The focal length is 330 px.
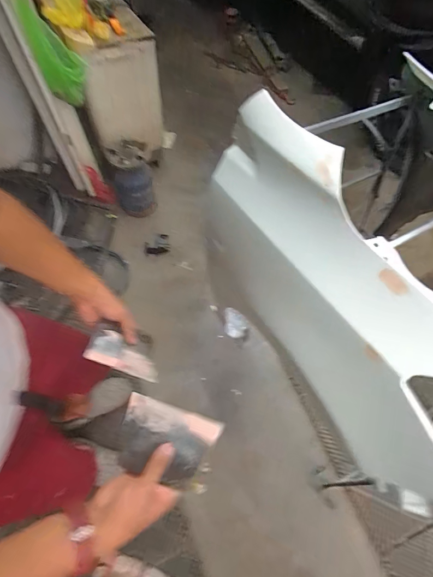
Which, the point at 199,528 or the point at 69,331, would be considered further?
the point at 199,528

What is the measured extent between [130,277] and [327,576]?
54.22 inches

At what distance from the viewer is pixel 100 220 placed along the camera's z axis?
1.812 m

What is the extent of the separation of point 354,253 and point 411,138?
2.062 ft

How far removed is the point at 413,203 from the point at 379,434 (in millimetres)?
849

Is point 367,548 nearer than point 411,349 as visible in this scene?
No

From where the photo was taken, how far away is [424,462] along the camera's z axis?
1.594 ft

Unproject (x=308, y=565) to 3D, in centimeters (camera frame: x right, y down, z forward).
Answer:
(30.4, 91.1, 114.8)

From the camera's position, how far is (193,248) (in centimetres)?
169.6

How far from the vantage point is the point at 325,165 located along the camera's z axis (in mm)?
564

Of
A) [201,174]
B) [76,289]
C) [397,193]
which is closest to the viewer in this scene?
[76,289]

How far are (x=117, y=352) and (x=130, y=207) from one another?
4.255 ft

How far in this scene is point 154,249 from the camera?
1.724m

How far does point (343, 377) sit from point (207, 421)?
0.237 m

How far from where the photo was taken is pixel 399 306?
0.495 metres

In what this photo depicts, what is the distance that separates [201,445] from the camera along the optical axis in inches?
19.55

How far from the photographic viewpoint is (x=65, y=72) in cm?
127.2

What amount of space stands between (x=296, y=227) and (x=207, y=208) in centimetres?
122.9

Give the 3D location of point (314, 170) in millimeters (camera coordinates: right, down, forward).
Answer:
(172, -208, 573)

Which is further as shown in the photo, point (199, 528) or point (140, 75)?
point (140, 75)

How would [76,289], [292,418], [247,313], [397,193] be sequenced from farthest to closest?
[292,418]
[397,193]
[247,313]
[76,289]

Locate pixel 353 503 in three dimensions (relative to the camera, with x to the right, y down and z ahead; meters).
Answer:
(0.483, 0.758, 1.220)

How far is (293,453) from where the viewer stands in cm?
128.8
